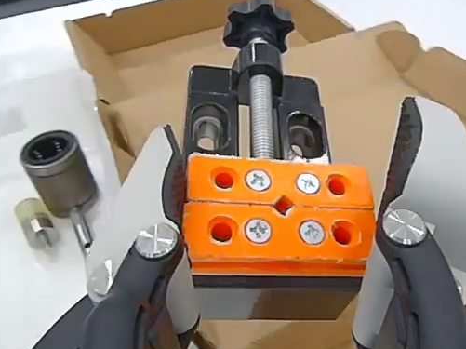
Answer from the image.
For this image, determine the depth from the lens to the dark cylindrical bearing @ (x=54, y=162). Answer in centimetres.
38.5
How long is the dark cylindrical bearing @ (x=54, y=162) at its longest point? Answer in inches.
3.0
